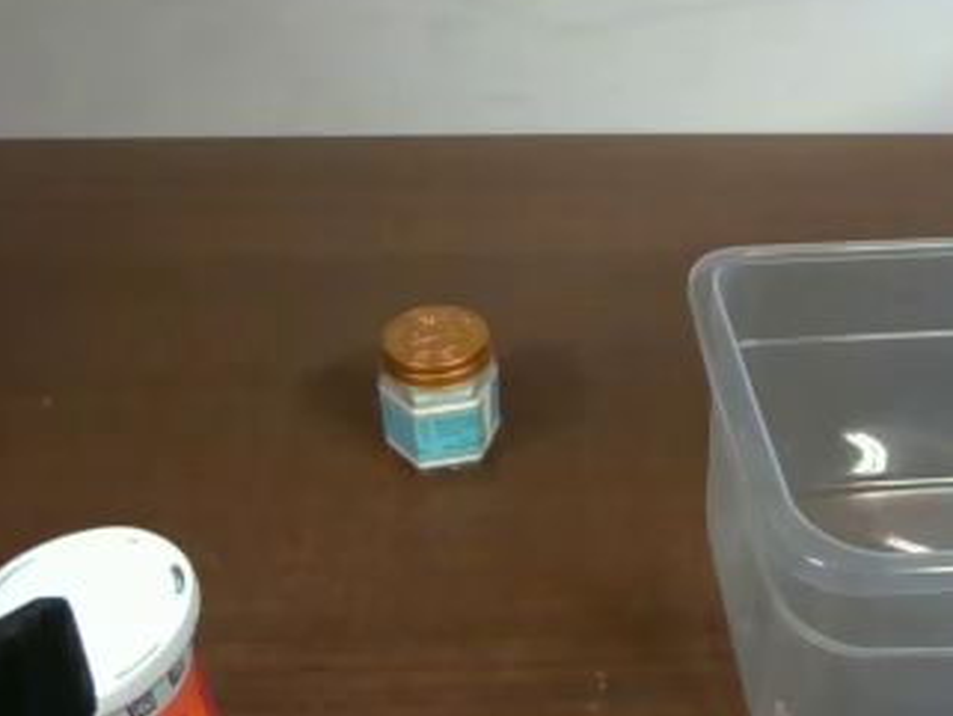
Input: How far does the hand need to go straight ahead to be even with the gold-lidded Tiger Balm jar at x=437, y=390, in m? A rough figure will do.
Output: Along the tool axis, the gold-lidded Tiger Balm jar at x=437, y=390 sits beyond the tool tip by 0.22m.
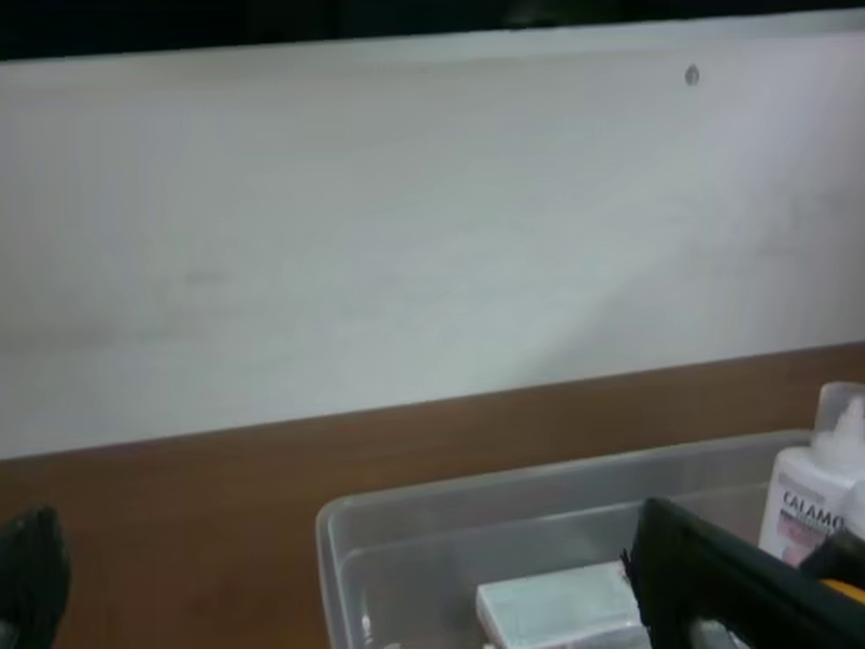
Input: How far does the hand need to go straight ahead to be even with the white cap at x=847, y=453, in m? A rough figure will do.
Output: Along the tool axis, the white cap at x=847, y=453 sits beyond the tool tip by 0.18m.
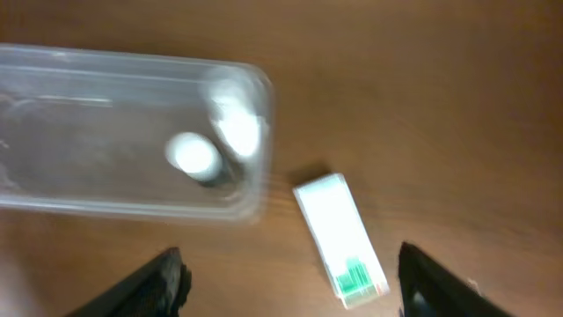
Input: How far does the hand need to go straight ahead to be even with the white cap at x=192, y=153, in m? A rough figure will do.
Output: Along the tool axis, the white cap at x=192, y=153 sits beyond the tool tip by 0.13m.
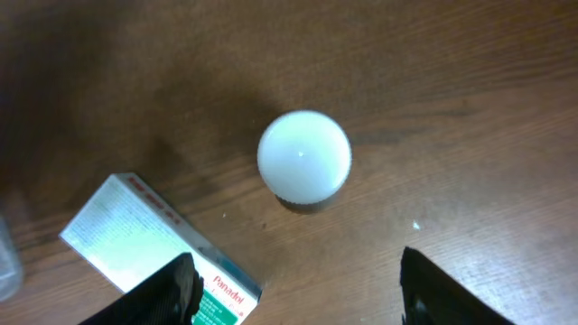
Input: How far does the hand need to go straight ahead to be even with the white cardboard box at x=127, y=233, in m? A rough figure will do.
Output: Along the tool axis, the white cardboard box at x=127, y=233 sits beyond the tool tip by 0.07m.
